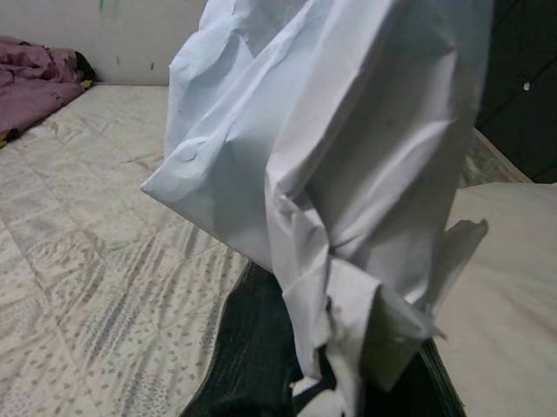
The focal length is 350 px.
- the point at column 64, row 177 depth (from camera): 77.7 cm
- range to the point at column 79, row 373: 42.6 cm
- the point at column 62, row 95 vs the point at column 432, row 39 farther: The point at column 62, row 95
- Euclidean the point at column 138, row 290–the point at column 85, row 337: 9.0 cm
